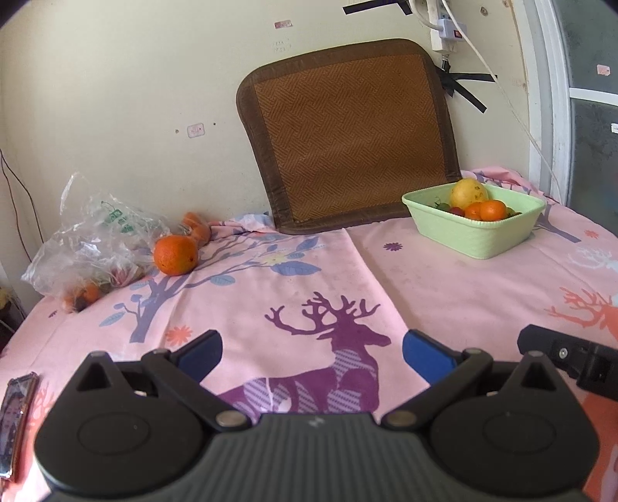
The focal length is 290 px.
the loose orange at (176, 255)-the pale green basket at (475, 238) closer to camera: The pale green basket.
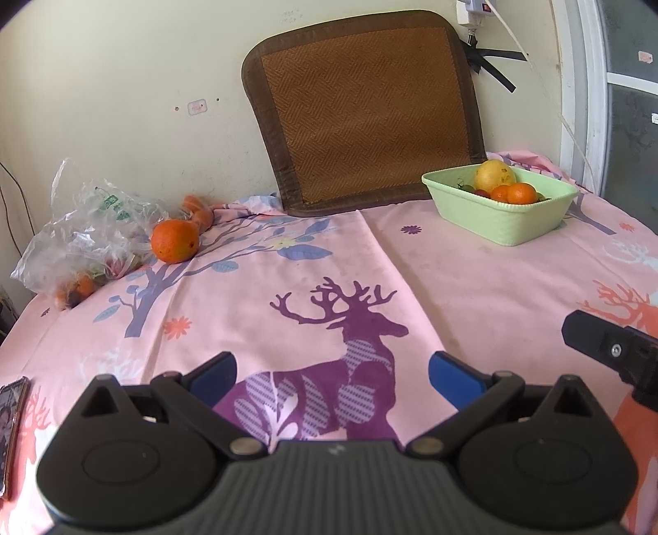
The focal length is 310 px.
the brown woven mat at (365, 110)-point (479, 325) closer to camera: Point (479, 325).
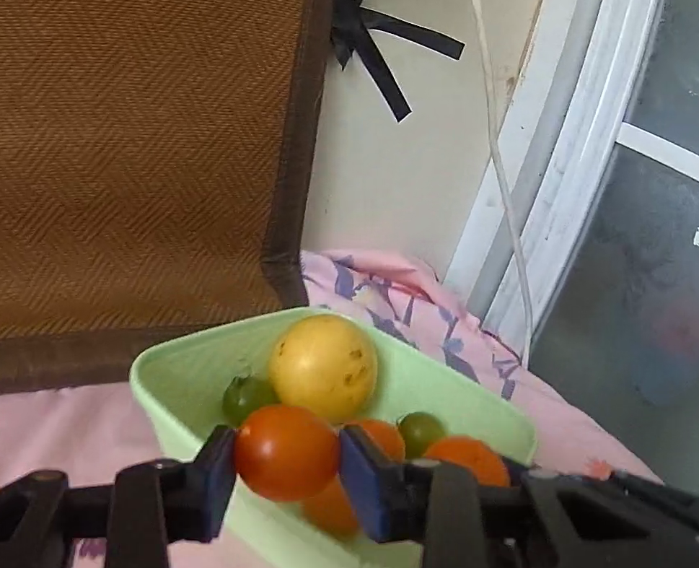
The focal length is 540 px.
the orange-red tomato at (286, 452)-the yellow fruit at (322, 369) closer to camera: The orange-red tomato.
